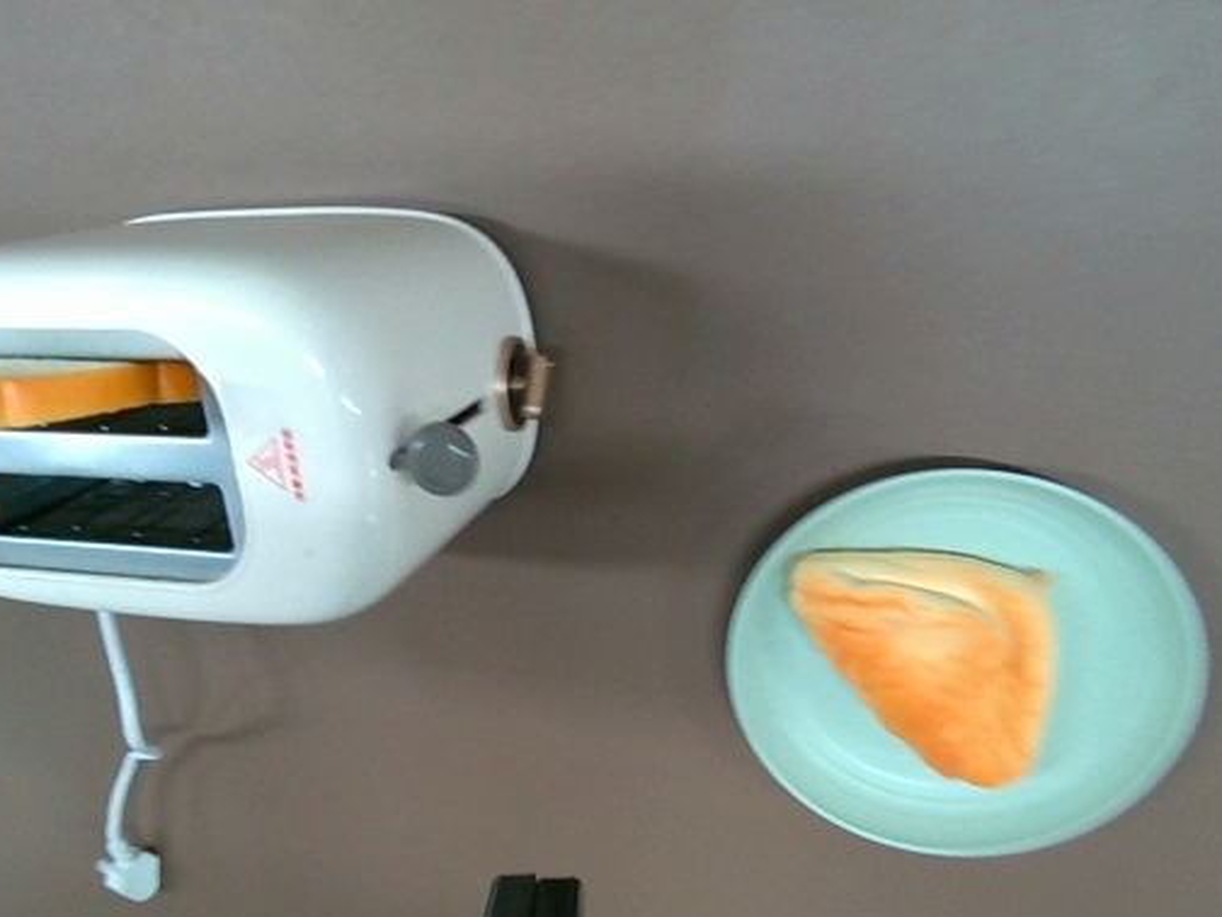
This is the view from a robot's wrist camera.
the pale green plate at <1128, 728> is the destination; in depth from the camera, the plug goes closer
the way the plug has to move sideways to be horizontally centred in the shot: right.
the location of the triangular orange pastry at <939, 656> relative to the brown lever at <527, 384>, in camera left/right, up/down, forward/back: 17.4 cm to the right, 11.4 cm down and 0.1 cm back
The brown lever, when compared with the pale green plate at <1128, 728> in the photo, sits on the left.
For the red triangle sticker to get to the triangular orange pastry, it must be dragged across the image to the right.
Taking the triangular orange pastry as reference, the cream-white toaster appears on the left side in the photo.
